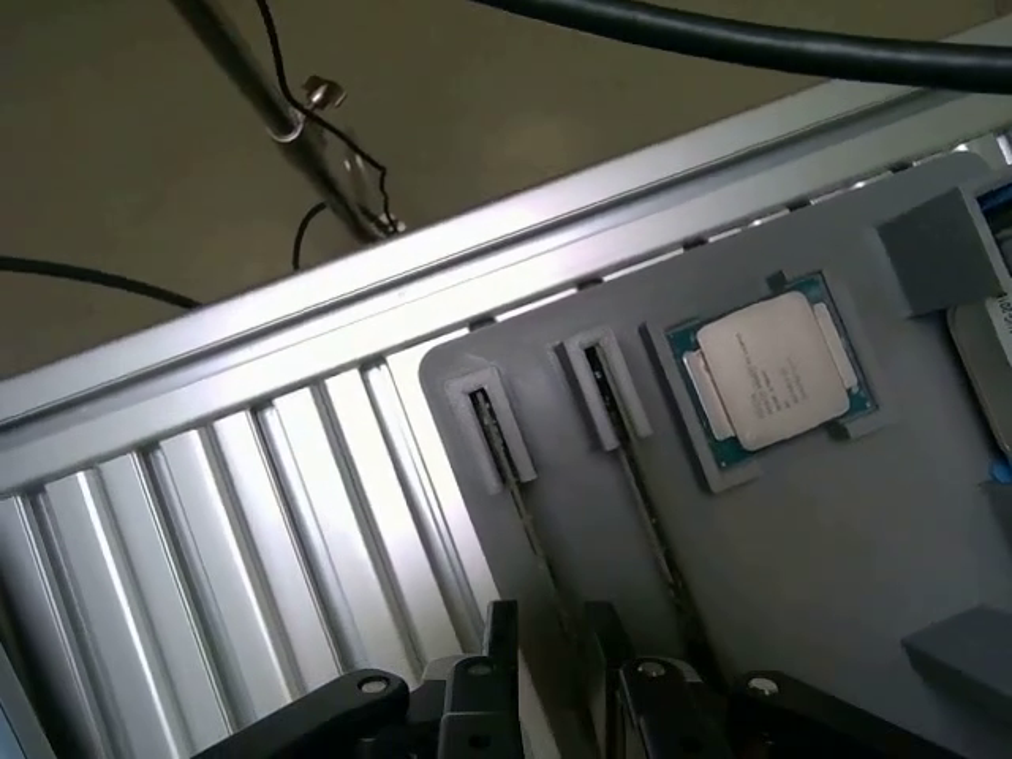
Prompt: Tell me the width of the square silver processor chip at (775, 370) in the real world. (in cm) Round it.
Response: Maybe 4 centimeters.

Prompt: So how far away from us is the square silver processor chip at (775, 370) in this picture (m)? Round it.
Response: 0.19 meters or so.

